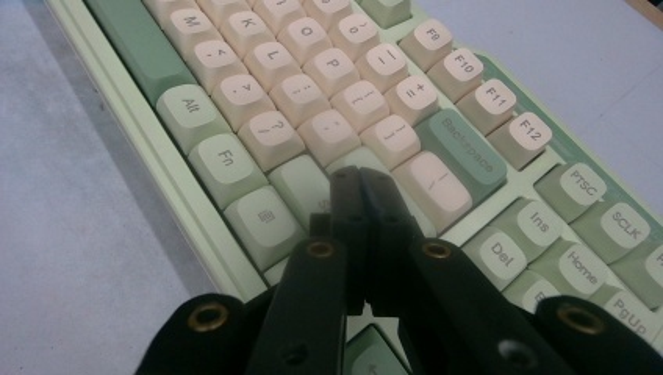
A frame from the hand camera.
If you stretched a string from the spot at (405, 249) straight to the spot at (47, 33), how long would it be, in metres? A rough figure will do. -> 0.18
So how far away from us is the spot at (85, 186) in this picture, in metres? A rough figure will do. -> 0.12
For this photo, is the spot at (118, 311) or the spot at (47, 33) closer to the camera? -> spot at (118, 311)
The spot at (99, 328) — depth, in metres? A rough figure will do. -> 0.10
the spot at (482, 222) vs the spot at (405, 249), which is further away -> spot at (482, 222)
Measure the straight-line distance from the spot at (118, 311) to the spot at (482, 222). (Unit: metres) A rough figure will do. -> 0.13
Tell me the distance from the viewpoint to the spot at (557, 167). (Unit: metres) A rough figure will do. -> 0.13
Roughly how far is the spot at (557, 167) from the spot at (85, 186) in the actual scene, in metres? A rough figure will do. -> 0.18
